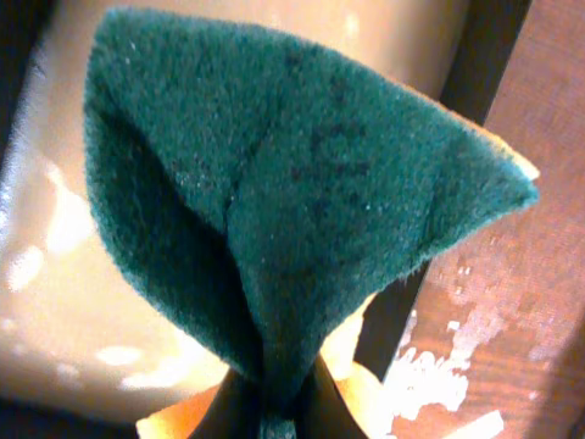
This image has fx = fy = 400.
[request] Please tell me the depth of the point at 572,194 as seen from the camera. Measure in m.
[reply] It's roughly 0.216 meters from the lens.
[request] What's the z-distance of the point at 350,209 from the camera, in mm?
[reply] Maybe 73 millimeters.
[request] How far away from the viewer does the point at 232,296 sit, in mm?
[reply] Somewhere near 76 millimeters.
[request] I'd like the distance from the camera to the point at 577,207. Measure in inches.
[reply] It's roughly 8.6 inches from the lens.
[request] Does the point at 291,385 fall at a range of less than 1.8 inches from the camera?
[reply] no
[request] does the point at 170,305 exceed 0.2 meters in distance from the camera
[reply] no
